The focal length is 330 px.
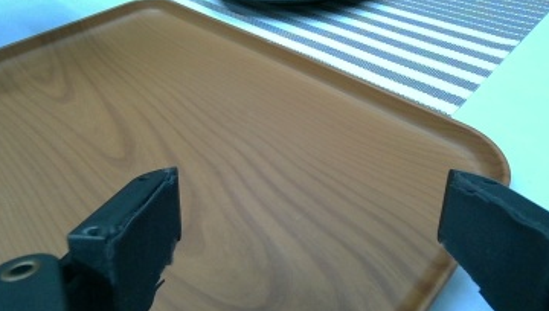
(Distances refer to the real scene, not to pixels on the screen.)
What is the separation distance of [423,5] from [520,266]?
0.325 meters

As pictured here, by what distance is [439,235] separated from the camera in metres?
0.097

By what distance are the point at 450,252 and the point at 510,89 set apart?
187 mm

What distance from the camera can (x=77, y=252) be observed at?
0.060 meters

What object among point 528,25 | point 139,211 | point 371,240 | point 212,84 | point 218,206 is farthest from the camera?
point 528,25

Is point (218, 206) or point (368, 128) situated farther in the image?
point (368, 128)

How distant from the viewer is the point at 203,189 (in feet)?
0.589

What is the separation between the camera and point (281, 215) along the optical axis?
0.164 m

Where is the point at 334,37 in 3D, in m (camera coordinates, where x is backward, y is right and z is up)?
(-0.294, 0.053, 0.105)

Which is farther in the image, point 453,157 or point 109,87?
point 109,87

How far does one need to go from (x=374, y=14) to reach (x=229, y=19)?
14.4cm

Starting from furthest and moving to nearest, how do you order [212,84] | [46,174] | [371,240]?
[212,84], [46,174], [371,240]

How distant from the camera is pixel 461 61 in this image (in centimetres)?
25.2

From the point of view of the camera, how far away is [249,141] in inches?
8.03

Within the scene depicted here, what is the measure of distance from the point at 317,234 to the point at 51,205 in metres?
0.146

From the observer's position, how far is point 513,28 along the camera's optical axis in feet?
0.930

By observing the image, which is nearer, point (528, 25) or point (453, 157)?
point (453, 157)

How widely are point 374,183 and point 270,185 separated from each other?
55 mm

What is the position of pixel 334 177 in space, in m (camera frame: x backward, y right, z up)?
(-0.178, 0.032, -0.012)

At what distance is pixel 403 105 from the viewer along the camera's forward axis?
0.204 metres

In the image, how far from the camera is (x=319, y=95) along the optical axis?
0.230 m

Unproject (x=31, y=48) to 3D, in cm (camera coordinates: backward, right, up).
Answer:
(-31.1, -22.8, 10.1)

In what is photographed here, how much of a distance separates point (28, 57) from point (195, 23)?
15.7 centimetres
